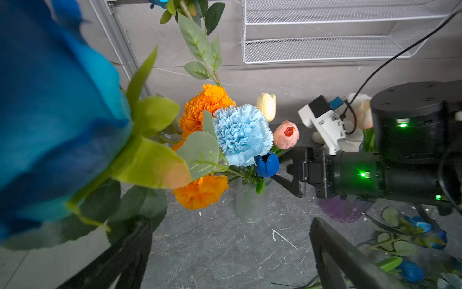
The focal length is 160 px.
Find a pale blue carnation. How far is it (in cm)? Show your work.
Pixel: (240, 134)
Edge pixels: (236, 107), (253, 164)
Size in the image = sqrt((253 - 236)**2 + (164 - 107)**2) = 59 px
Physical size ~ 6.1 cm
Depth = focal length * physical size / size in the image = 160 * 6.1 / 59 = 16.5 cm
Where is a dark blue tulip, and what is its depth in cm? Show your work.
Pixel: (266, 165)
Edge pixels: (255, 169), (279, 161)
Size in the image = sqrt((279 - 255)**2 + (169 - 161)**2) = 25 px
Physical size ~ 3.6 cm
Depth = focal length * physical size / size in the image = 160 * 3.6 / 25 = 23.0 cm
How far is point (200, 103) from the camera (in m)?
0.200
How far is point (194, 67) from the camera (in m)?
0.244
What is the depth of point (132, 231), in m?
0.081
